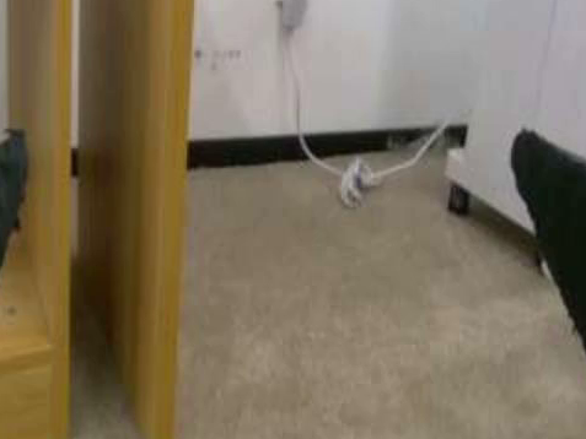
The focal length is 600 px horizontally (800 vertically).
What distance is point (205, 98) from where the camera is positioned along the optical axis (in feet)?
4.308

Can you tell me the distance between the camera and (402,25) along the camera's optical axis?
1.530 metres

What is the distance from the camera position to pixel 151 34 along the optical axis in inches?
22.66

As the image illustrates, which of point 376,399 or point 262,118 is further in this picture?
point 262,118

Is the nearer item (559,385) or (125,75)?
(125,75)

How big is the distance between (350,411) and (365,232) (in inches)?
18.67

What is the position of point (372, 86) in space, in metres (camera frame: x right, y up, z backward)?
(0.200, 0.259, -1.542)

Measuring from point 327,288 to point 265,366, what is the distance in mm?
229

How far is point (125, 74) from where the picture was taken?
2.125 feet

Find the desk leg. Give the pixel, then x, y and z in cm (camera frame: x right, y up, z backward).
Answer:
[144, 86], at (-15.5, 10.4, -60.0)

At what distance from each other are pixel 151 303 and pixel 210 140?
749 millimetres

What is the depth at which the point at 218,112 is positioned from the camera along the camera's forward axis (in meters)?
1.336

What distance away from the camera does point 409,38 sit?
1560 mm

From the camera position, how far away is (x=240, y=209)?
3.992ft

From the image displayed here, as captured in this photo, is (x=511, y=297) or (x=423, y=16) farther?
(x=423, y=16)

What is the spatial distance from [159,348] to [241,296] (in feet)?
1.065

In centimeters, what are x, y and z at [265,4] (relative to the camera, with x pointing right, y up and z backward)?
(-6.2, 36.5, -131.7)

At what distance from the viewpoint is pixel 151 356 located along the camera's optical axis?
0.646 metres
